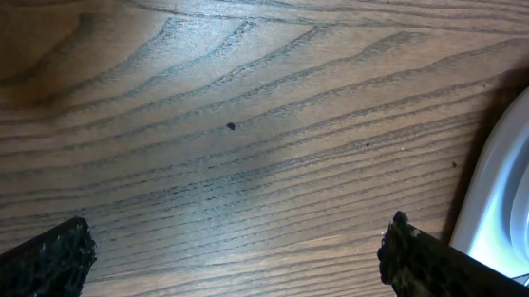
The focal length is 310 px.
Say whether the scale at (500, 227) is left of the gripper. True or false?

False.

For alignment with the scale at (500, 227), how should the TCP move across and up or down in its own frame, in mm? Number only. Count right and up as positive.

[169, -75]

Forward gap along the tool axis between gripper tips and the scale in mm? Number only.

81

